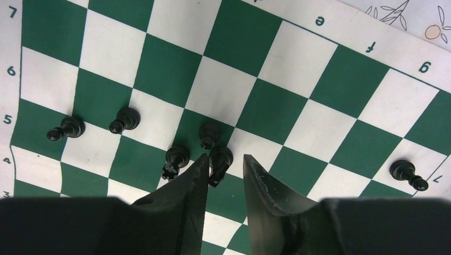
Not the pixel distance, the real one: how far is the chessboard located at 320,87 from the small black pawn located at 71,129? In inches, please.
6.7 in.

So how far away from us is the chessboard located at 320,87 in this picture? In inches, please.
5.8 in.

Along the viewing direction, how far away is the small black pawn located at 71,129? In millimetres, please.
157 mm.

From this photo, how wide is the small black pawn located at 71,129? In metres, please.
0.013 m.

